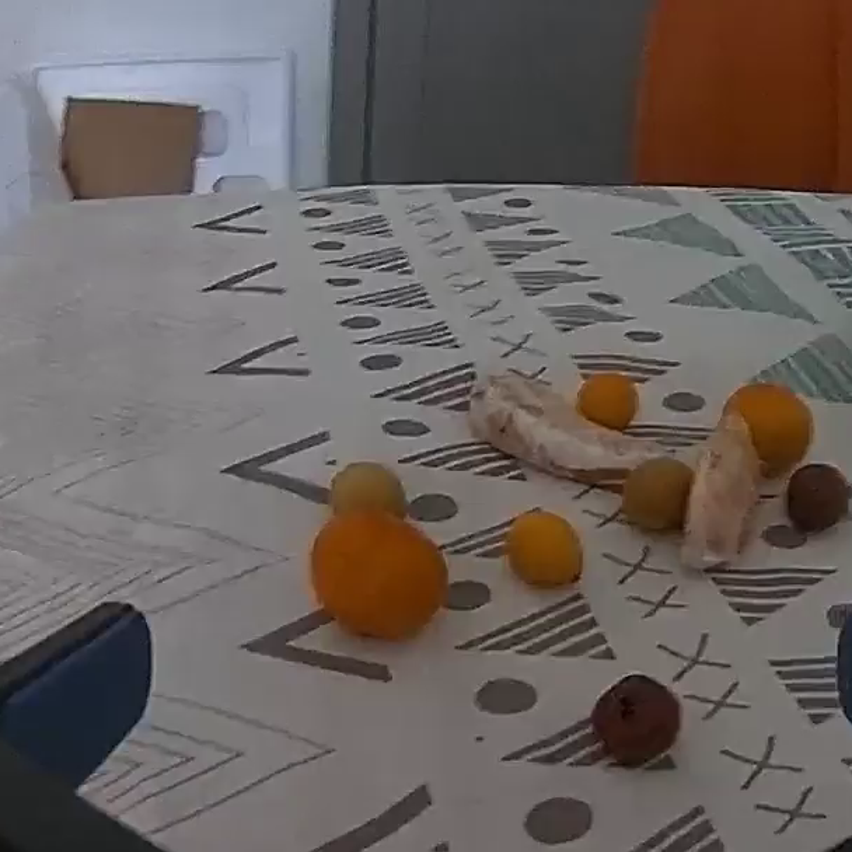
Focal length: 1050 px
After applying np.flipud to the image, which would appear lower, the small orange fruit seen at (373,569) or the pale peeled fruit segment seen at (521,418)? The pale peeled fruit segment
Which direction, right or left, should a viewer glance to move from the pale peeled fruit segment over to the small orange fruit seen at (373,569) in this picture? Left
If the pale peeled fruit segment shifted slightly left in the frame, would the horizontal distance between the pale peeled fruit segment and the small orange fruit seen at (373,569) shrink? Yes
